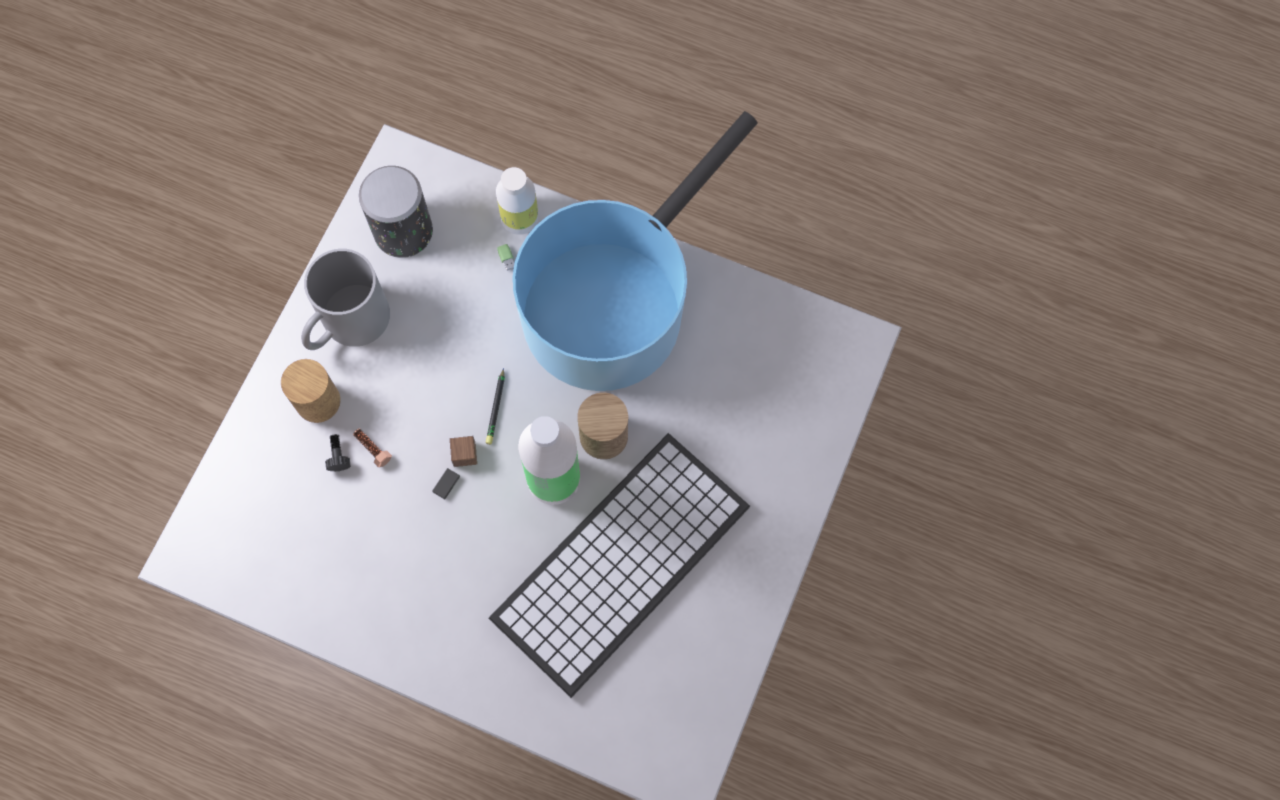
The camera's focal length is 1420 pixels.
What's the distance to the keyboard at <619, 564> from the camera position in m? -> Around 1.62m.
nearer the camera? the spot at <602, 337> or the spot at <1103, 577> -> The spot at <602, 337>.
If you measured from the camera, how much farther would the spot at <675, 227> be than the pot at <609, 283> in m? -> Around 0.91m.
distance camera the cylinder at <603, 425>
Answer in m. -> Around 1.61m.
